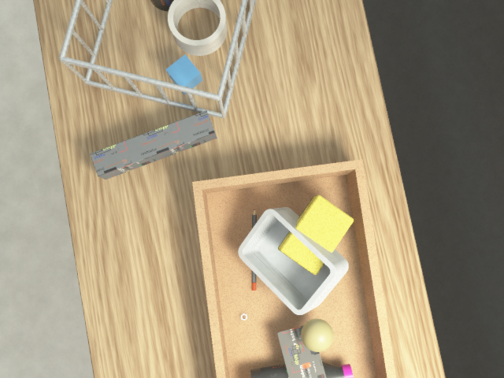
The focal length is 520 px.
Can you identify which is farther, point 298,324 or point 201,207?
point 298,324

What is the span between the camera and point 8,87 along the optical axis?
5.519 ft

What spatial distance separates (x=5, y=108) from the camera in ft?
5.499

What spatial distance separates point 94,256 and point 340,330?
1.365ft

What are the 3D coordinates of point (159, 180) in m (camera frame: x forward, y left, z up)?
(0.863, 0.153, 0.014)

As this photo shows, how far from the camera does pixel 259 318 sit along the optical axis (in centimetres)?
84.0

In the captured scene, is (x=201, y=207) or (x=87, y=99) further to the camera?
(x=87, y=99)

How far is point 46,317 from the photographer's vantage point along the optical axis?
1.617 metres

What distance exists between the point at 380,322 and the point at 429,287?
526 mm

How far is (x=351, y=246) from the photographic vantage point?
0.850 m

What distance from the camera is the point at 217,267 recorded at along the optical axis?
84.7 centimetres

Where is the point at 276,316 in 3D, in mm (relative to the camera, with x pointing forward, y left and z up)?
(840, -39, -205)

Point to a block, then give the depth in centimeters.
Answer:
(184, 73), 83.8 centimeters

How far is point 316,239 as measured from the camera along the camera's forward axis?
29.91 inches

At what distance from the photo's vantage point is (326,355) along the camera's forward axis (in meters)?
0.834

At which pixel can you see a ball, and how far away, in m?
[316, 335], 0.747 m

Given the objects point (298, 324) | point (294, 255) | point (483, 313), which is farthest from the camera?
point (483, 313)

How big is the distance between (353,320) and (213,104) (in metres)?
0.423

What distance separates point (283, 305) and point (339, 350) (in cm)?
11.4
